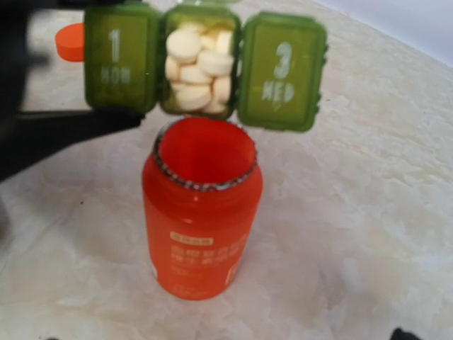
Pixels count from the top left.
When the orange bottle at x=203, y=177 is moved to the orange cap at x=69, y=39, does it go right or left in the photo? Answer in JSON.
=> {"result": "left"}
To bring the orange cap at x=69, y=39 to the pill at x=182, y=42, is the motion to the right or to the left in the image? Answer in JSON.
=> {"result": "right"}
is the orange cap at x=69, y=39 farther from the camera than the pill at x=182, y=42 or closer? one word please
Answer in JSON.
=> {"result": "farther"}
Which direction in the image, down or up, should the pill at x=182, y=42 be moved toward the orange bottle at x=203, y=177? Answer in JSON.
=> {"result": "down"}
